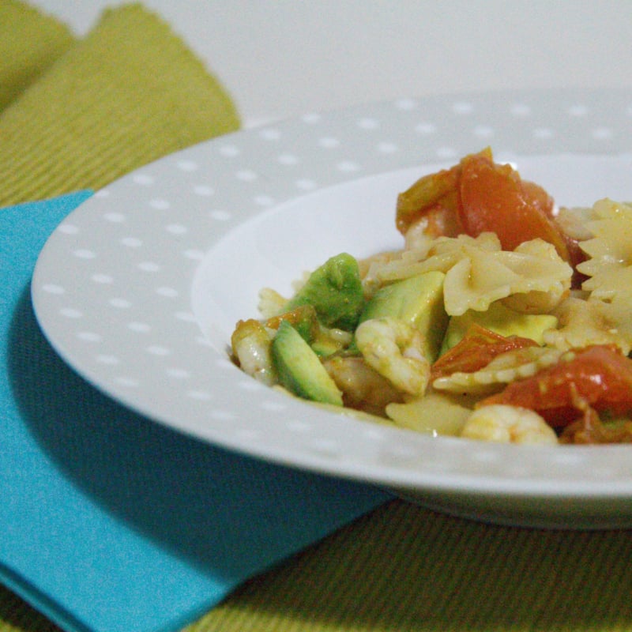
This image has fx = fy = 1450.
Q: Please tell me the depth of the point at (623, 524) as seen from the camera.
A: About 0.297 metres.
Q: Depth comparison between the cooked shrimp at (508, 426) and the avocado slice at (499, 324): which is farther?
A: The avocado slice.
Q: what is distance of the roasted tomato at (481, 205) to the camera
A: About 0.367 metres.
